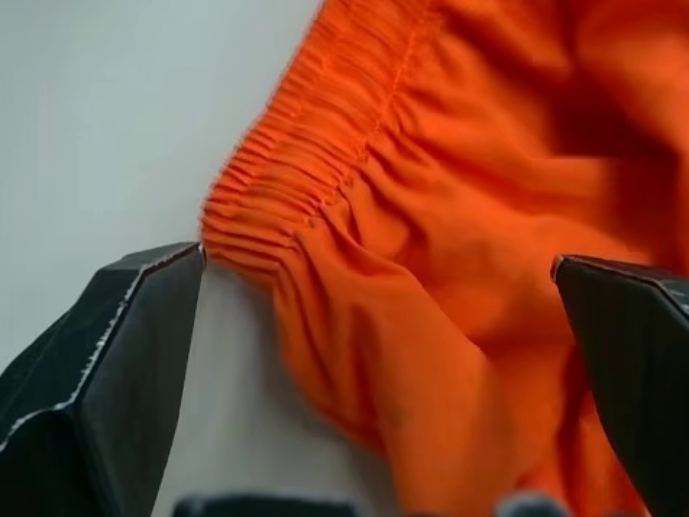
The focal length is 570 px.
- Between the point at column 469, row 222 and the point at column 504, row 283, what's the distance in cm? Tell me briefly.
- Somewhere around 1.3cm.
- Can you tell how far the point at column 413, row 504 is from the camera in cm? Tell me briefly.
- Estimated at 9.8cm.
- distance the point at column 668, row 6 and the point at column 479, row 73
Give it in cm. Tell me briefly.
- Close to 4.3cm.
